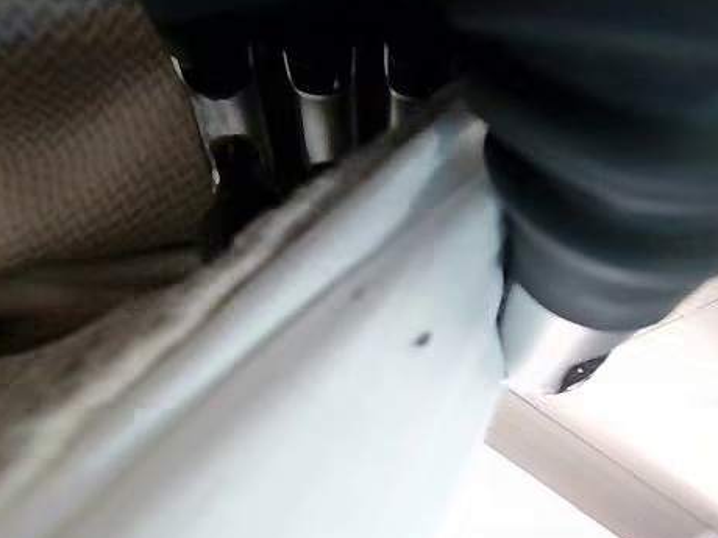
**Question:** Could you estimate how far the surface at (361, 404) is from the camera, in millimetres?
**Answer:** Close to 88 millimetres.

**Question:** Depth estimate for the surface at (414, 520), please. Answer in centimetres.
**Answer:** Approximately 11.2 centimetres.

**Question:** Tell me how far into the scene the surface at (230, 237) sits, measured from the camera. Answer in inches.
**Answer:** That's 3.7 inches.

